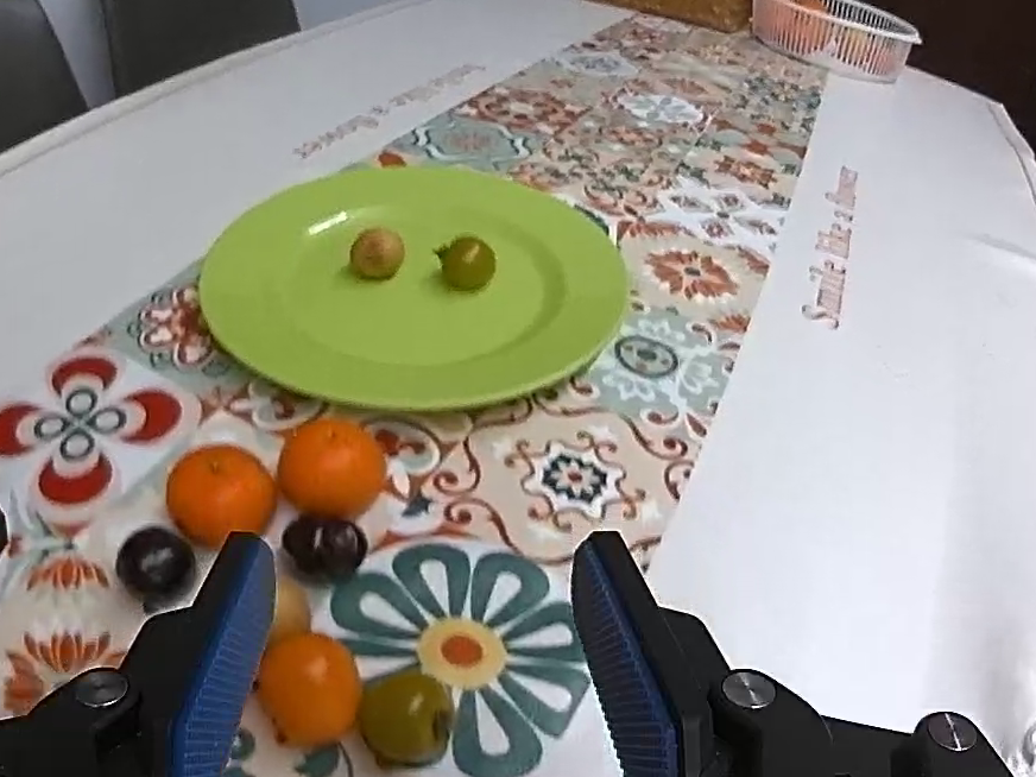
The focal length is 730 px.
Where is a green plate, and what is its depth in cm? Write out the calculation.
Position in the image: (402, 343)
Opposite edges: (199, 288), (627, 288)
Size in the image = 627 − 199 = 428 px
Physical size ≈ 21.4 cm
Depth = focal length × physical size / size in the image = 730 × 21.4 / 428 = 36.5 cm
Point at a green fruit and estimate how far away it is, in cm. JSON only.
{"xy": [402, 708], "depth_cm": 18.8}
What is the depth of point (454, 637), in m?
0.231
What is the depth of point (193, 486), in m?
0.243
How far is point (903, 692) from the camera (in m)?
0.202
